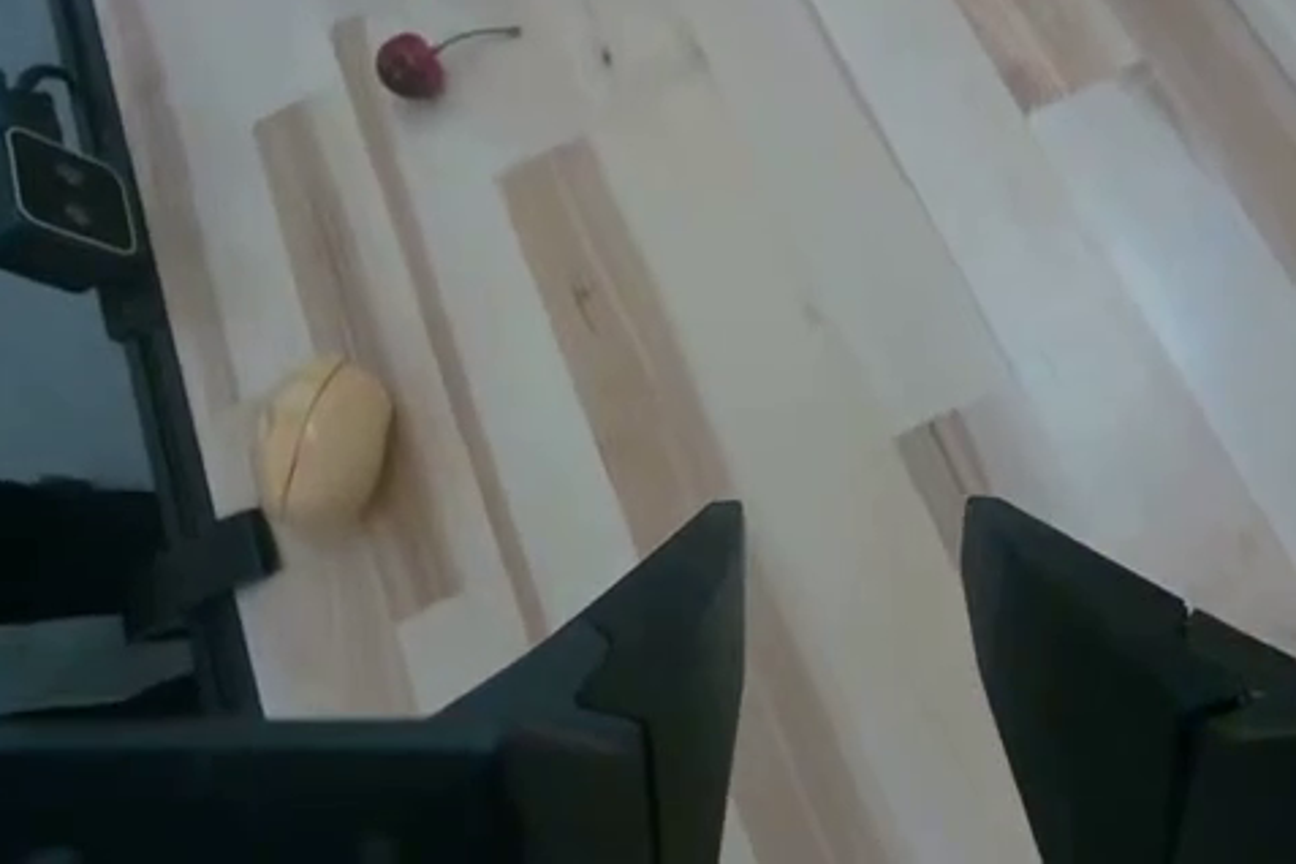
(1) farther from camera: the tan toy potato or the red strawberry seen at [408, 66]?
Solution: red strawberry
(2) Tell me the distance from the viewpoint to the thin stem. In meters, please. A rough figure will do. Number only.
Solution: 0.34
